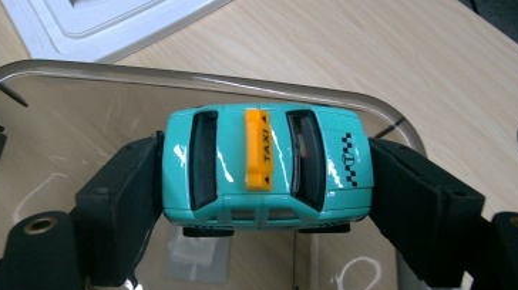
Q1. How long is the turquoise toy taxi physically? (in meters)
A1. about 0.058 m

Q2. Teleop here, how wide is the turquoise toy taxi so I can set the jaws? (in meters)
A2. about 0.034 m

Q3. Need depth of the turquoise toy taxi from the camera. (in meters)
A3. about 0.080 m

